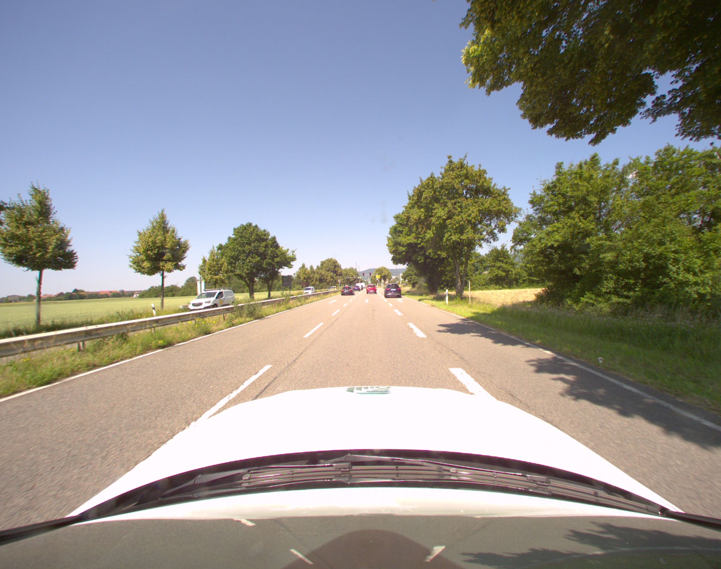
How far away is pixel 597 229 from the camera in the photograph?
1530 centimetres

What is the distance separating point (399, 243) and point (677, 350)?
27565mm

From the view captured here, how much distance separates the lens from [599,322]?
280 inches

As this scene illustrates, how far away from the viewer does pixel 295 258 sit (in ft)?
180

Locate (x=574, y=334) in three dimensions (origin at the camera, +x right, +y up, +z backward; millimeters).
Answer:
(5992, -1389, -7575)

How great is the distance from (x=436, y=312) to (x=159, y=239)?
27.7 meters

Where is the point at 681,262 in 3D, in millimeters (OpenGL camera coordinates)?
(14604, 972, -12235)

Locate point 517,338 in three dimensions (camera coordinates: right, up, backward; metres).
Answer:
(4.16, -1.42, -7.22)

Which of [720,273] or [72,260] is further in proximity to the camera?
[72,260]

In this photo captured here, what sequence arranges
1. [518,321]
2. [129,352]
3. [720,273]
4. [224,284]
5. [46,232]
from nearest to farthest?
[129,352], [518,321], [720,273], [46,232], [224,284]

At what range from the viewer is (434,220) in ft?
58.6

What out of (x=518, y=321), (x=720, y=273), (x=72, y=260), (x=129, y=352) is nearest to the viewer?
(x=129, y=352)

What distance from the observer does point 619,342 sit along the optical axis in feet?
20.2

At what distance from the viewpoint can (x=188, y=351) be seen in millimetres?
6867

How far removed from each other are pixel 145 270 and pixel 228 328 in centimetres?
2307

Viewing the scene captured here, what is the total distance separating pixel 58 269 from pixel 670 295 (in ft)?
118

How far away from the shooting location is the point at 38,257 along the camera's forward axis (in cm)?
1711

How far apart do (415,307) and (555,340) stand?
1167cm

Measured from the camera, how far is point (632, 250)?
44.0ft

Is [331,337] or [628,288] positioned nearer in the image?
[331,337]

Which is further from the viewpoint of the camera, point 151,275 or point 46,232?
point 151,275

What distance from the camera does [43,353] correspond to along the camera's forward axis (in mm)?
6030

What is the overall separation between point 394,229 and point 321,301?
43.2ft
